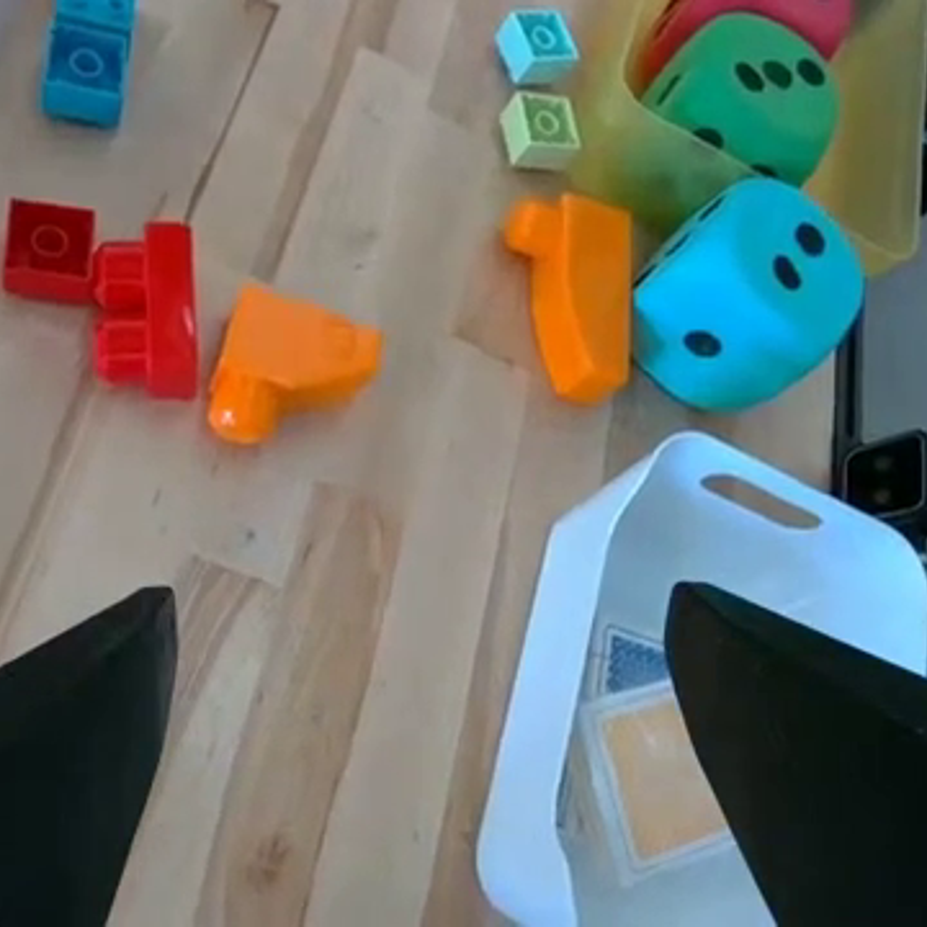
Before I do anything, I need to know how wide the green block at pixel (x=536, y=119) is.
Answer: ~3.9 centimeters.
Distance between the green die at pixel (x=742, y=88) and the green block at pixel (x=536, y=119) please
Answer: ~9.7 centimeters.
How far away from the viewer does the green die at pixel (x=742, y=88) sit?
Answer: ~39.5 centimeters.
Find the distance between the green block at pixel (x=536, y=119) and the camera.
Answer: ~42.7 centimeters.
